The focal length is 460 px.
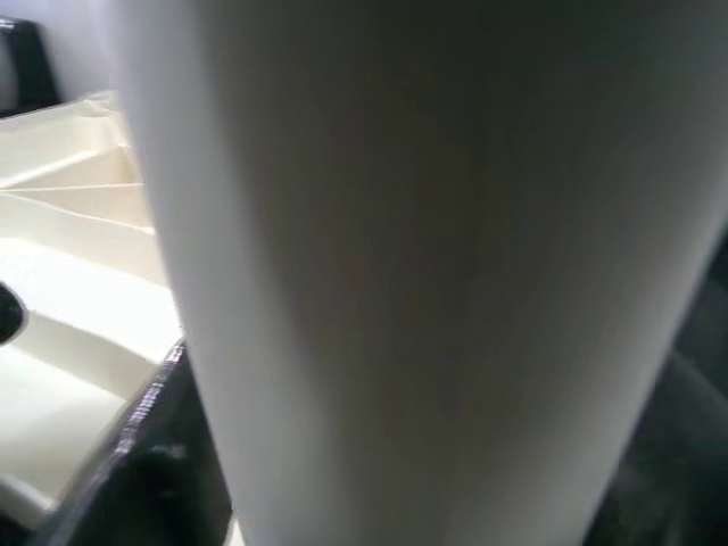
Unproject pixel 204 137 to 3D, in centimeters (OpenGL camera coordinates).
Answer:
(-1.8, 1.4, -5.0)

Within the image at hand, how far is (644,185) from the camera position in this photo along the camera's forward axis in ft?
0.156

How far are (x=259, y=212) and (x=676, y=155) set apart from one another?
0.044m

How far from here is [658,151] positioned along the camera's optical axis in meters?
0.046

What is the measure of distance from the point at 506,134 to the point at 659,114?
1.5 centimetres

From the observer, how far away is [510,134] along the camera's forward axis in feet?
0.144

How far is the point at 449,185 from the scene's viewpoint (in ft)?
0.150

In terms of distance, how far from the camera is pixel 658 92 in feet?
0.144

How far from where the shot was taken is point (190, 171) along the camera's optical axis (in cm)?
5.3

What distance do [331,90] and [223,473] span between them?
5.1 centimetres

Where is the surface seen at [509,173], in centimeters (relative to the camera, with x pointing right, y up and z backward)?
(1.4, 0.9, -4.5)

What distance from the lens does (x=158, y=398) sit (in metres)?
0.060

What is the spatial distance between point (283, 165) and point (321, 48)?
0.012 m

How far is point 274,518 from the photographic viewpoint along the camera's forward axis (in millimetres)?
61

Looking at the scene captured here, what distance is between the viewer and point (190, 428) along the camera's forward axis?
0.059m

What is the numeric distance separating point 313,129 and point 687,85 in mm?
36

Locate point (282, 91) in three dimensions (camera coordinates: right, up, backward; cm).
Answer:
(-0.8, 1.7, -4.6)
